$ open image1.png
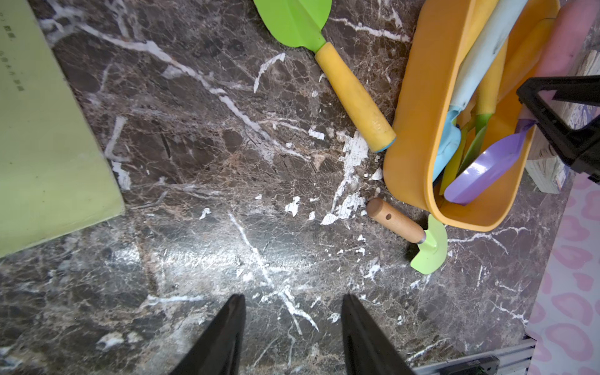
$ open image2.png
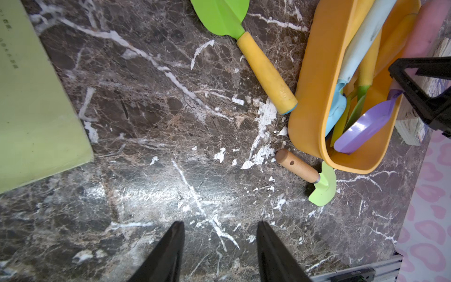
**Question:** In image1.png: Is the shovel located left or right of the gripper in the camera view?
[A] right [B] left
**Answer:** A

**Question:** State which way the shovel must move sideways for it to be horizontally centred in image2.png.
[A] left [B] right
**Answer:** A

